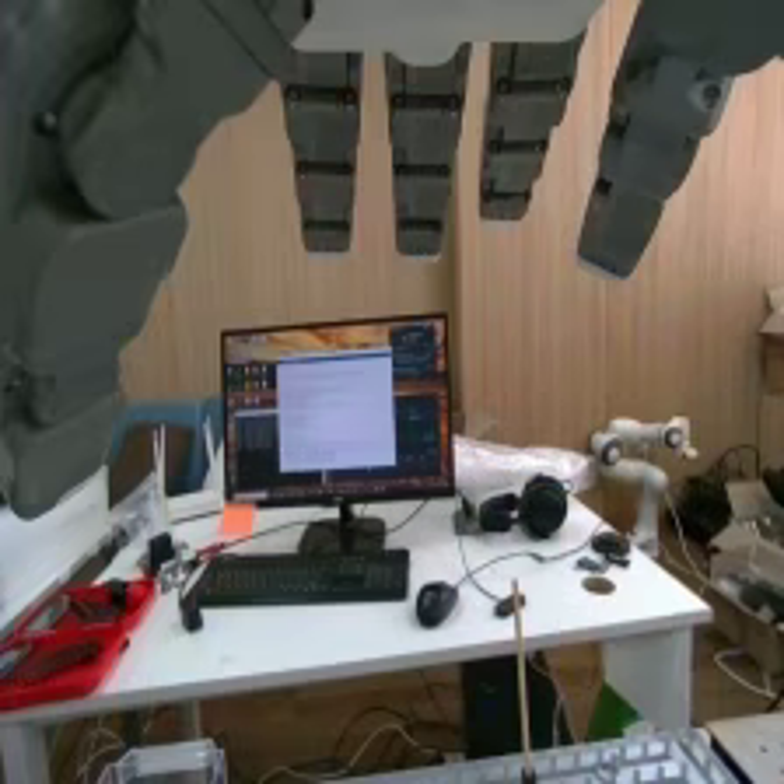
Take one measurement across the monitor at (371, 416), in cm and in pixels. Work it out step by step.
Physical size ≈ 52.4 cm
Edges: (226, 422), (450, 413)
Size in pixels = √((450 − 226)² + (422 − 413)²) = 224 px
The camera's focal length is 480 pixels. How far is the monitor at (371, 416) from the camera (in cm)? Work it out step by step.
Depth = focal length × physical size / size in pixels = 480 × 52.4 / 224 = 112.3 cm
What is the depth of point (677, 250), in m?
2.80
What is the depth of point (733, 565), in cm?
198.2
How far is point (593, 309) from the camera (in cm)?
273.5
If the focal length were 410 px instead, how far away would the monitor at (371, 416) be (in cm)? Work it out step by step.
Depth = focal length × physical size / size in pixels = 410 × 52.4 / 224 = 95.9 cm
